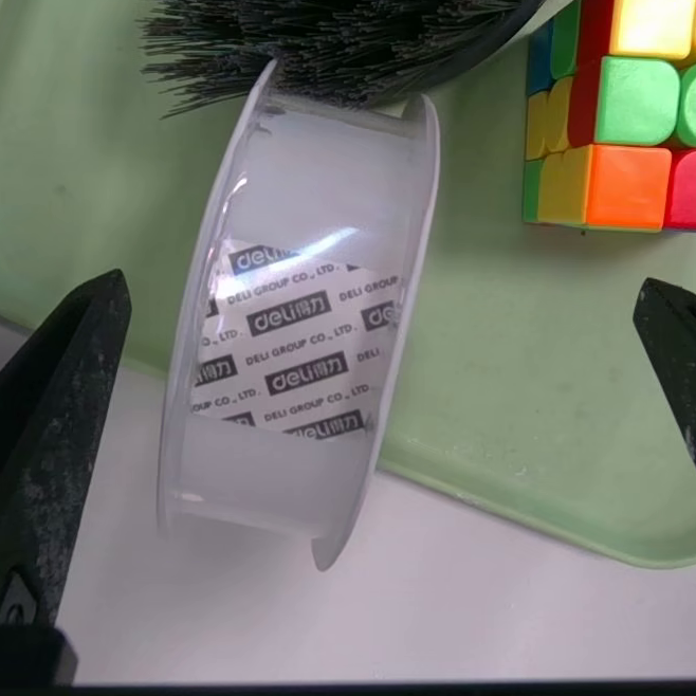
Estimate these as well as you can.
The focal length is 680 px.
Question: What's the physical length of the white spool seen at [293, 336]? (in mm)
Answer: about 82 mm

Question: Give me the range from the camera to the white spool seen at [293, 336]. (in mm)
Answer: about 113 mm

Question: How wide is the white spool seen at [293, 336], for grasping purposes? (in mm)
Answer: about 36 mm

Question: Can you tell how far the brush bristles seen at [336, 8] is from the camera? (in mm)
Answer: about 135 mm

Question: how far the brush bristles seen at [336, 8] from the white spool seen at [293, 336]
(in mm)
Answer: about 68 mm

